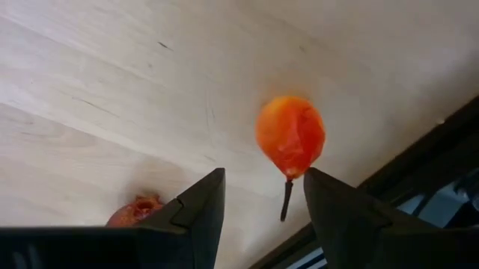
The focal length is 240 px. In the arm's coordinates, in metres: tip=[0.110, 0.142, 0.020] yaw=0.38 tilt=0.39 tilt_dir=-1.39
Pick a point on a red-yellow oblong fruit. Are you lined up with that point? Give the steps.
Red-yellow oblong fruit: at (290, 128)
Spot straight below the gripper: (264, 142)
Gap right in the image ≈ 0.008 m
Gap up in the image ≈ 0.026 m
Image right, in the arm's axes = (cos(yaw), sin(yaw)) = (cos(0.38), sin(0.38)) = (0.929, 0.371)
Image up, in the arm's axes = (-sin(yaw), cos(yaw)) = (-0.371, 0.929)
Move = gap right * image right + gap up * image up = 0.008 * (0.929, 0.371) + 0.026 * (-0.371, 0.929) = (-0.002, 0.027) m
Target = tip + move = (0.110, 0.142) + (-0.002, 0.027) = (0.108, 0.169) m
Distance to move = sqrt((-0.002)^2 + 0.027^2) = 0.027 m
Lined up (within 0.02 m)? 0.027 >= 0.02, so no
